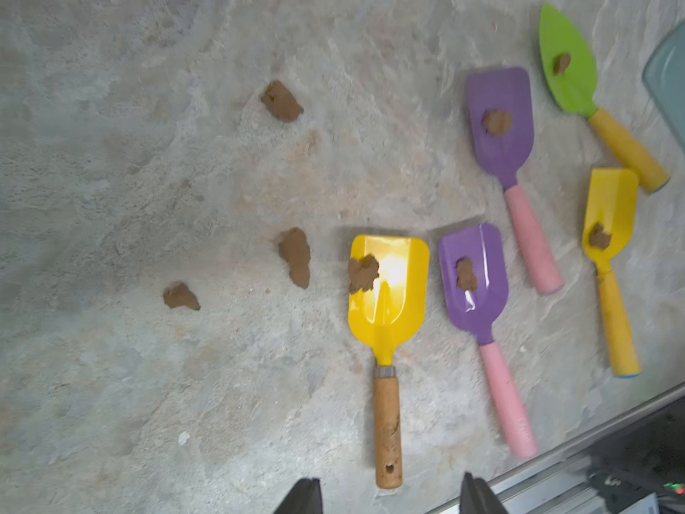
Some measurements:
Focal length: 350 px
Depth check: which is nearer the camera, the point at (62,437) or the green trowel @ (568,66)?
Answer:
point at (62,437)
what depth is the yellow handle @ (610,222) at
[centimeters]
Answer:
34.2
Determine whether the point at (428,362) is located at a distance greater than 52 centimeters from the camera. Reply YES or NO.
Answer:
NO.
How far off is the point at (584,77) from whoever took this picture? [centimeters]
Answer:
36.2
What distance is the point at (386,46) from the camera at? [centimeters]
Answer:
32.8
